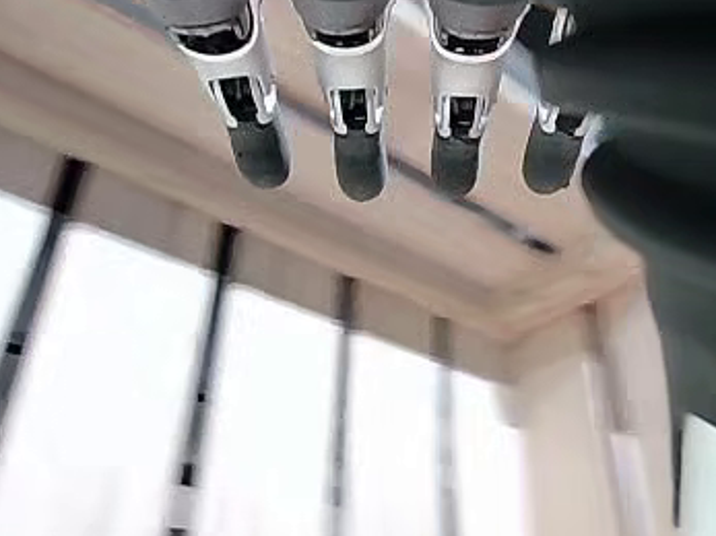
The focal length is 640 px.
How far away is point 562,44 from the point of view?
0.066 m

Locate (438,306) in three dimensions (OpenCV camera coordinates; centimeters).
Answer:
(5.5, 2.7, 43.8)

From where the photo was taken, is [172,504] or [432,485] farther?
[432,485]

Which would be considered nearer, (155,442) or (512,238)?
(155,442)

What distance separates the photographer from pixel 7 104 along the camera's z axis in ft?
1.064

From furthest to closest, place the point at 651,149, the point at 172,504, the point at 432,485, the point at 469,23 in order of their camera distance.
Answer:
the point at 432,485, the point at 172,504, the point at 469,23, the point at 651,149

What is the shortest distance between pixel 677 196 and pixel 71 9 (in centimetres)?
29.9

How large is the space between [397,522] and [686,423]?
313 mm

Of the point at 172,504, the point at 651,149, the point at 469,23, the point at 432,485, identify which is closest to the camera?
the point at 651,149

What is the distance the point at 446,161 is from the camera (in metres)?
0.183

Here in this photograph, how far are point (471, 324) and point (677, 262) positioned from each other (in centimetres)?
39.3

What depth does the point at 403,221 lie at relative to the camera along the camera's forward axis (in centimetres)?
39.3

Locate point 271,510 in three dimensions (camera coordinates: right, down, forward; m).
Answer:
(-0.043, 0.120, 0.311)

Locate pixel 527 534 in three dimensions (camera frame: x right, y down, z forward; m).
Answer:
(0.111, 0.176, 0.402)

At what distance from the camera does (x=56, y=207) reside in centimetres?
32.6

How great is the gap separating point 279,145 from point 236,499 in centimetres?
19.7

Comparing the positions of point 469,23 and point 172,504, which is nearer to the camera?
point 469,23

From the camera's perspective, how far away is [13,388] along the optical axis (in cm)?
27.4

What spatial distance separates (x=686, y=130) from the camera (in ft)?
0.186

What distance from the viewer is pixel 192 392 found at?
319 millimetres

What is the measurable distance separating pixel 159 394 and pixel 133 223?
0.302 ft

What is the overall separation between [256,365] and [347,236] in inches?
3.88

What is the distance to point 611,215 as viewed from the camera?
0.067 m
